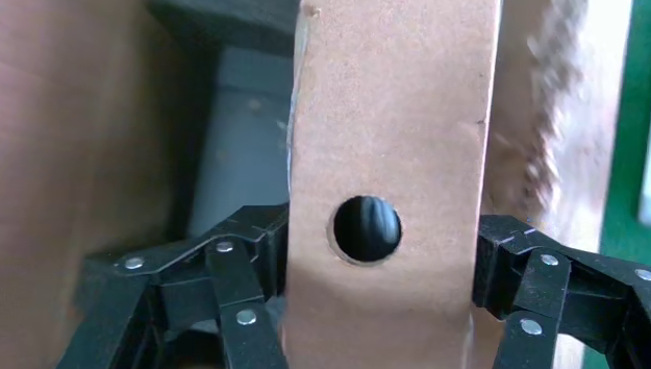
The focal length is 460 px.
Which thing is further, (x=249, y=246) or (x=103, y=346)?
(x=249, y=246)

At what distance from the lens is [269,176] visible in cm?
43.5

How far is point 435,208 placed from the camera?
117 millimetres

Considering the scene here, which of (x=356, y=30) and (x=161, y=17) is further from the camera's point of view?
(x=161, y=17)

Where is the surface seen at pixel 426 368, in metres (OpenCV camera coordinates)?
(0.027, 0.049, 0.121)

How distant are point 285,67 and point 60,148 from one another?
0.658 feet

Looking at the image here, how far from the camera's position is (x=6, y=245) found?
290 mm

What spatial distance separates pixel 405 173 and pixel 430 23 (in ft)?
0.126

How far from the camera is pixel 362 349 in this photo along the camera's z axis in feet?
0.401

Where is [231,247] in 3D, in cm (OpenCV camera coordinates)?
(-2.3, 1.5, 11.1)

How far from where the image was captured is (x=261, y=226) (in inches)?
4.88

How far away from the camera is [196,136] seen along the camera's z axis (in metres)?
0.434

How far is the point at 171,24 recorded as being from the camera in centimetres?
38.7

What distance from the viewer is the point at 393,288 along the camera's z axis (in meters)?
0.120

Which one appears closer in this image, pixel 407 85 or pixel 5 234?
pixel 407 85

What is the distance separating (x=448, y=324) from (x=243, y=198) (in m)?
0.336

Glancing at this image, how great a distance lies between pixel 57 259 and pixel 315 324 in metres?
0.289

